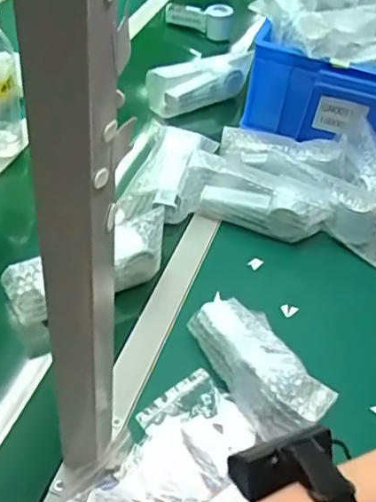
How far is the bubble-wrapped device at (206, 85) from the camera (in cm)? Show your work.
Opposite edges: (146, 90), (250, 66)
True span ≈ 19.8 cm
Span in pixels = √((250 - 146)² + (90 - 66)²) = 107 px
Focal length ≈ 590 px
Depth = focal length · true span / span in pixels = 590 · 19.8 / 107 = 109.2 cm
